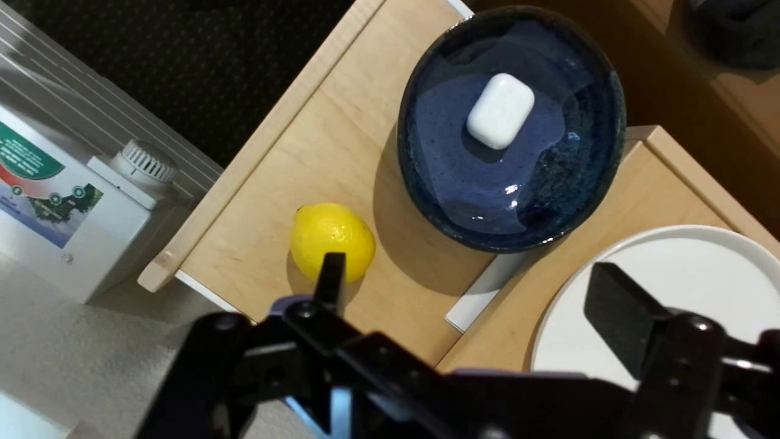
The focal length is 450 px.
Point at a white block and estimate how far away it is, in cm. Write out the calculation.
Position in the image: (501, 111)
Edges: (481, 143), (519, 80)
Size in the image = √((519 − 481)² + (143 − 80)²) = 74 px
Real size ≈ 5.8 cm
Distance = focal length × real size ÷ size in the image = 450 × 5.8 ÷ 74 = 35.3 cm
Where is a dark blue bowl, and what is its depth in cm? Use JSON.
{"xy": [468, 201], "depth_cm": 39.4}
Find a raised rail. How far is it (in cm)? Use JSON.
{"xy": [256, 149], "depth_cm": 39.1}
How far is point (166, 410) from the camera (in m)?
0.080
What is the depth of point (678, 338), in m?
0.106
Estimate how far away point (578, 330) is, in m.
0.411
